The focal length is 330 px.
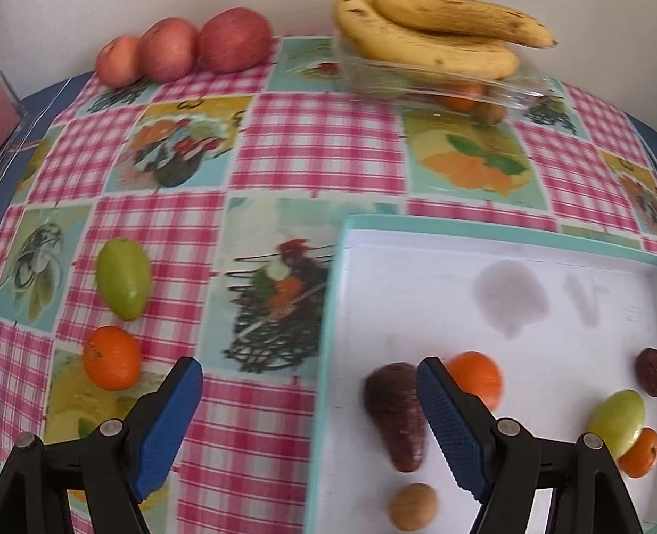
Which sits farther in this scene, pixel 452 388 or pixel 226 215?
pixel 226 215

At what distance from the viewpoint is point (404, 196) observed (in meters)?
0.21

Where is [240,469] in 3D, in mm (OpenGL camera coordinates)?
(-47, -111, -150)

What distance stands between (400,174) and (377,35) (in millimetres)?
110

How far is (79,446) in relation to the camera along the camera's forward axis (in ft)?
0.18

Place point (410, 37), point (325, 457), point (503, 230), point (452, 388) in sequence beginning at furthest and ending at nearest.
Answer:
point (410, 37), point (503, 230), point (325, 457), point (452, 388)

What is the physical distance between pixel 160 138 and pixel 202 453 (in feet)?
0.83

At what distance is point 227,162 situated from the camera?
0.756 ft

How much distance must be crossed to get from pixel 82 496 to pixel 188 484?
9.0 centimetres

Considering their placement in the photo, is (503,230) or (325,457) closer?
(325,457)

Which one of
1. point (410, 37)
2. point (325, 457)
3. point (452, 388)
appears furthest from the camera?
point (410, 37)

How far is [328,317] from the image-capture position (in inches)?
6.00

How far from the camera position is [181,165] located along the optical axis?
0.760ft

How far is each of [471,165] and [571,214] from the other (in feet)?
0.31

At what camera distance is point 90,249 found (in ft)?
0.68

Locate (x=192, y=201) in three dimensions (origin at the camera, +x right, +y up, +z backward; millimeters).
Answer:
(-97, 48, -218)

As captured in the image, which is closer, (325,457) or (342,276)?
(325,457)

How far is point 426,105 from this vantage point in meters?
0.26

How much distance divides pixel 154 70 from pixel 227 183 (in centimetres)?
19.7

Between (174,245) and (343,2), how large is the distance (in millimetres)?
224

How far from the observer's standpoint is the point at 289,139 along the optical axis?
0.24 m

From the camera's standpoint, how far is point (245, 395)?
16.7 centimetres

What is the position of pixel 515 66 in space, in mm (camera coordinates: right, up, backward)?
(171, 179, -217)
